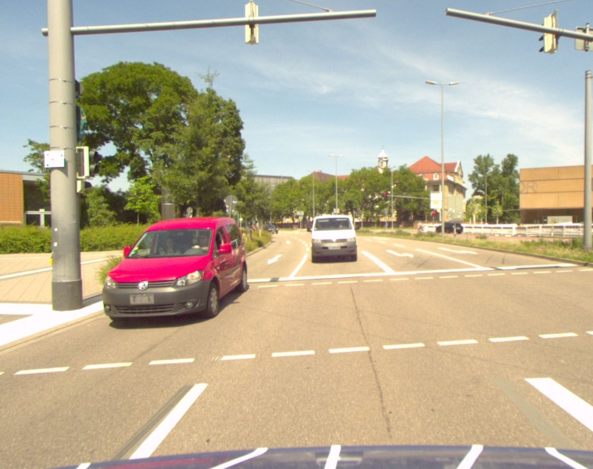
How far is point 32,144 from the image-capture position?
73347mm

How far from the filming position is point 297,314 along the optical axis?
7.96m

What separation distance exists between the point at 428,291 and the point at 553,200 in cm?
4412

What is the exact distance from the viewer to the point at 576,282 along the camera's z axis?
9823mm

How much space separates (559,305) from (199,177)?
11.7 metres

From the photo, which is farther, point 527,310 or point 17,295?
point 17,295

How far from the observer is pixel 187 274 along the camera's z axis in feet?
23.2

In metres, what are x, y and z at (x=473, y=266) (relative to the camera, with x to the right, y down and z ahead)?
(6.28, 1.12, 14.11)

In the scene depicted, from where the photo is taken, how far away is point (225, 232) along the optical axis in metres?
9.28

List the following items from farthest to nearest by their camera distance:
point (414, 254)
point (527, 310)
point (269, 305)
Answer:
point (414, 254)
point (269, 305)
point (527, 310)

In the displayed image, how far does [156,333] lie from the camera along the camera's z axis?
279 inches

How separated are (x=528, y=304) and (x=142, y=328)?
6.95 meters

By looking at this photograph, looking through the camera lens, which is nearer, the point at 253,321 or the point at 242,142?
the point at 253,321

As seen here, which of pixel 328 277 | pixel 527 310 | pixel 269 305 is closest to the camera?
pixel 527 310

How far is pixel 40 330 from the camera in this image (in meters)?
7.58

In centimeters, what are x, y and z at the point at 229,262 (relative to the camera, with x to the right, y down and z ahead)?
(-131, 58, 879)

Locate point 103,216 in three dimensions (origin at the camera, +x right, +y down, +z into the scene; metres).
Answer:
(-20.65, -1.95, 48.21)

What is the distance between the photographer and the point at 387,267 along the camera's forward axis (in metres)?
14.9

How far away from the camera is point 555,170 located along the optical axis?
44656 millimetres

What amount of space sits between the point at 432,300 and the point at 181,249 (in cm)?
570

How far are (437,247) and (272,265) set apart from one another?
11.2 metres

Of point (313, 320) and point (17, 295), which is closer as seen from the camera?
point (313, 320)

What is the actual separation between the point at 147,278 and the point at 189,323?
1.19m
